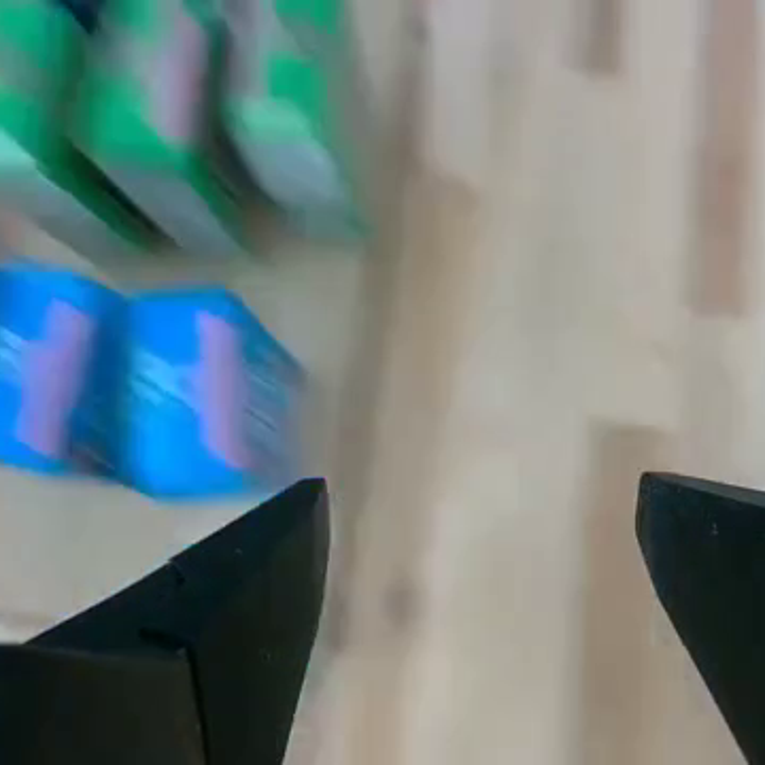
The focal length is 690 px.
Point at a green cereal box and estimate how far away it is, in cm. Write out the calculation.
Location: (149, 130)
Opposite edges: (77, 135), (216, 122)
Apparent size = sqrt((216 - 77)**2 + (135 - 122)**2) = 140 px
Real size ~ 5.9 cm
Depth = focal length * real size / apparent size = 690 * 5.9 / 140 = 29.1 cm
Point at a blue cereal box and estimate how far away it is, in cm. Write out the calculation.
Location: (215, 381)
Opposite edges: (206, 496), (217, 290)
Apparent size = sqrt((217 - 206)**2 + (496 - 290)**2) = 206 px
Real size ~ 7.7 cm
Depth = focal length * real size / apparent size = 690 * 7.7 / 206 = 25.8 cm
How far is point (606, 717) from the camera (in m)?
0.377
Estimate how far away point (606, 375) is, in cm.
41.6
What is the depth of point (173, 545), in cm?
38.2
